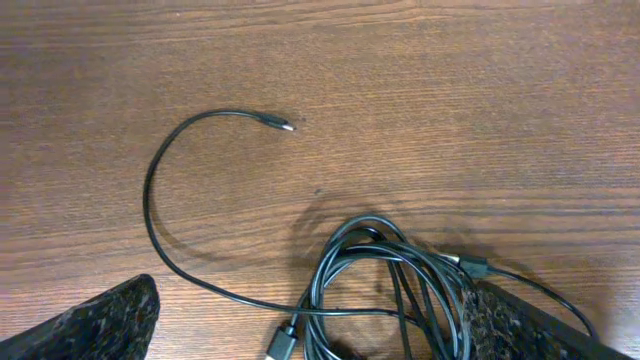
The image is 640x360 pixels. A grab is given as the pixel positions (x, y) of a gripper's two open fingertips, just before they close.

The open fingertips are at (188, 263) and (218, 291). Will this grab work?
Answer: No

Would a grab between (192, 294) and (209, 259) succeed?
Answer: Yes

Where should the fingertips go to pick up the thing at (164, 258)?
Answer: [[184, 293], [206, 255]]

